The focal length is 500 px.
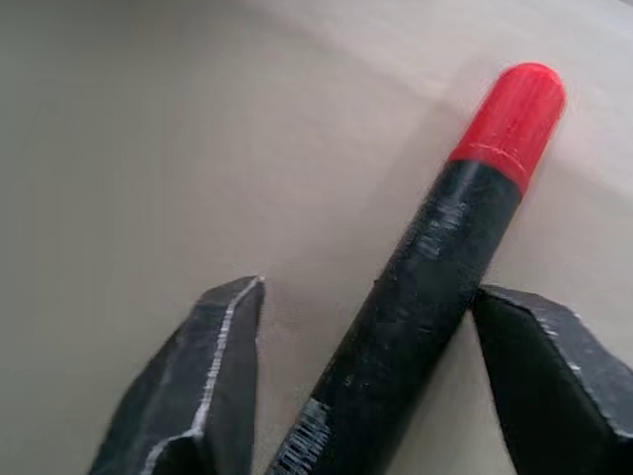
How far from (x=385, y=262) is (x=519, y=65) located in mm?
58

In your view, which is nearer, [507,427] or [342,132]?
[507,427]

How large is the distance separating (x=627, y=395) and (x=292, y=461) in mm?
51

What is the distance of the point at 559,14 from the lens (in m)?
0.13

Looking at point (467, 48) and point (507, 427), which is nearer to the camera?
point (507, 427)

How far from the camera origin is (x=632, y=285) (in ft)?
0.35

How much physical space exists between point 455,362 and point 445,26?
8.7cm

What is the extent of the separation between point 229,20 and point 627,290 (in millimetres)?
115

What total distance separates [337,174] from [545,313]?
0.06 meters

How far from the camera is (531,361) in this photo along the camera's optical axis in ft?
0.24

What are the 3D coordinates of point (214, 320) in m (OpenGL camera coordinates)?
(-0.016, -0.013, -0.077)

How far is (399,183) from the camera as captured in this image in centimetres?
11.5

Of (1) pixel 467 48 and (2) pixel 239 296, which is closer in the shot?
(2) pixel 239 296

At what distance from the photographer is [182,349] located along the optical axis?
7.0 centimetres

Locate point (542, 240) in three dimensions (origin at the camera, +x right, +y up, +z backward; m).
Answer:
(0.050, -0.001, -0.110)

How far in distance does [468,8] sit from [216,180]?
0.08 m

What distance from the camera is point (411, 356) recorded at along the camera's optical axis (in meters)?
0.09

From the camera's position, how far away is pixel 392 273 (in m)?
0.09

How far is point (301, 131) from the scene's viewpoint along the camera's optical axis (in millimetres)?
119

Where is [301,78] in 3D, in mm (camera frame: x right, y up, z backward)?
(-4, 39, -124)

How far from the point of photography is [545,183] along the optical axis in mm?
115
